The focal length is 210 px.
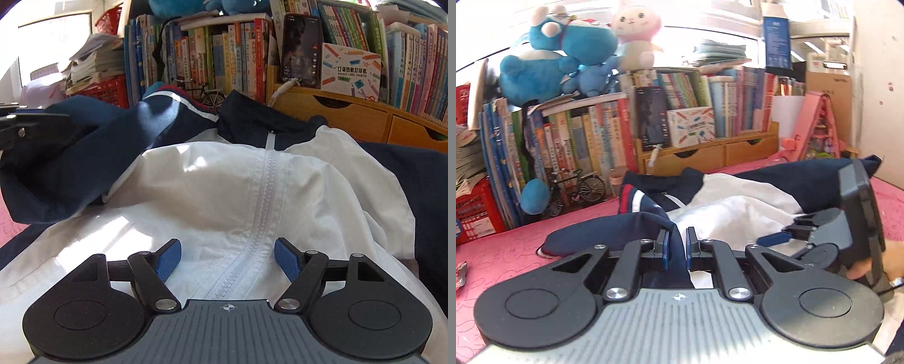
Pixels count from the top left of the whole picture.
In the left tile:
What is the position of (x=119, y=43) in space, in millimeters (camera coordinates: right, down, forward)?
(-291, -397, 398)

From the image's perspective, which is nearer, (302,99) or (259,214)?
(259,214)

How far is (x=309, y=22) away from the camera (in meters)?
0.30

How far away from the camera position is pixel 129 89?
0.46m

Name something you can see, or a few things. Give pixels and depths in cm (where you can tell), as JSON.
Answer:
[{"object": "white jacket", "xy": [224, 190]}, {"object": "phone", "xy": [301, 48], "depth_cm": 33.1}]

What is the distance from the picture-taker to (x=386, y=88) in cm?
29.8

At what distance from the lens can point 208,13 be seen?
334mm

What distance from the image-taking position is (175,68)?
1.428ft

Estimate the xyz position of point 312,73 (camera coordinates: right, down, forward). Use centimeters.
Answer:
(16.5, -23.7, 34.5)

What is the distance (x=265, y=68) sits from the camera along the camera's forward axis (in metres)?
0.35

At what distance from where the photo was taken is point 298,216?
0.14 m

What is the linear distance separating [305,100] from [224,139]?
17.8cm

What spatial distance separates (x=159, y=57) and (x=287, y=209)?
0.47 meters

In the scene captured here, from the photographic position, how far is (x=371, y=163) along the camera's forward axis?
0.17m

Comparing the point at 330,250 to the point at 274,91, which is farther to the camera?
the point at 274,91

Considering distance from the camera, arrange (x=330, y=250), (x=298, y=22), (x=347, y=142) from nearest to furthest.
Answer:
(x=330, y=250), (x=347, y=142), (x=298, y=22)

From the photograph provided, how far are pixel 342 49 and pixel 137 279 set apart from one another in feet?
1.38

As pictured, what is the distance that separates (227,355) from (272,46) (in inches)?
18.43
